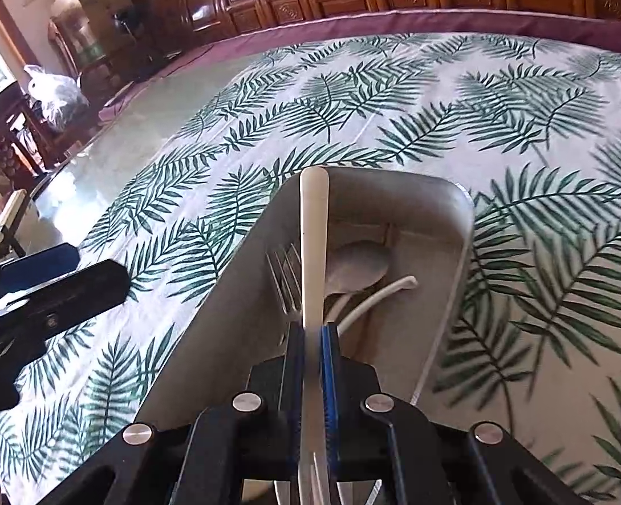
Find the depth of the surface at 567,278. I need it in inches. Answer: 6.9
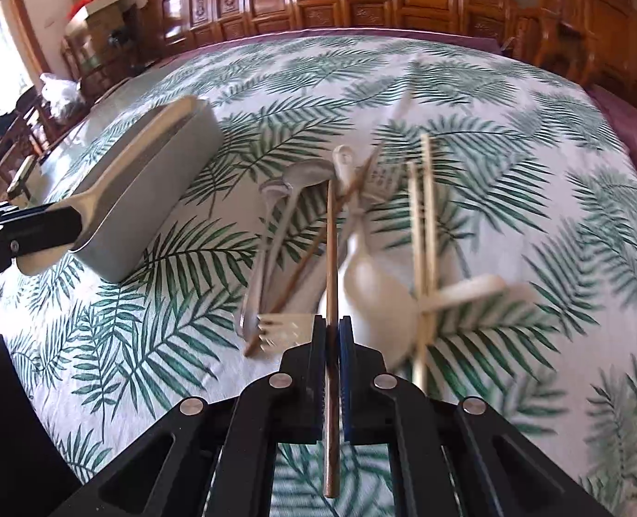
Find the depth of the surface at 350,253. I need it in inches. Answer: 7.2
